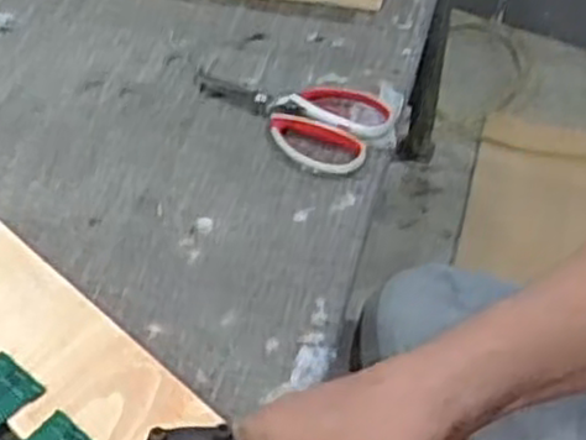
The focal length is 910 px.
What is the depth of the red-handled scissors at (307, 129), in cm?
81.7
